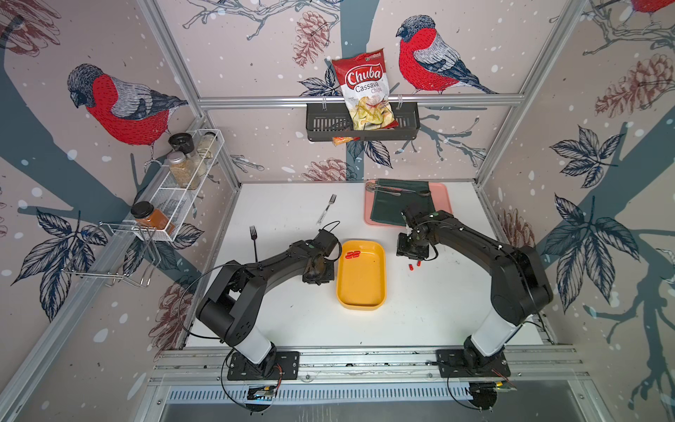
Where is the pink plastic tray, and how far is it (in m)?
(440, 193), 1.179 m
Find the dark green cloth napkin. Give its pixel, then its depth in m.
(394, 210), 1.119 m
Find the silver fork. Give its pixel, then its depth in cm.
(332, 200), 115.8 cm
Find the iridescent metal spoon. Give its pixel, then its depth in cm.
(372, 187), 120.5 cm
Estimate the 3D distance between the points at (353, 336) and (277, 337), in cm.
23.8
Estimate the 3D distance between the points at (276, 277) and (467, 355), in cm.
54.2
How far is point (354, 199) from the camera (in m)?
1.17
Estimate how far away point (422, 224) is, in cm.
67.5
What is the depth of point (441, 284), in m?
0.91
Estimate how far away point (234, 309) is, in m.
0.45
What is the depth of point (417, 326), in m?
0.83
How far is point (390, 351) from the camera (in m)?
0.78
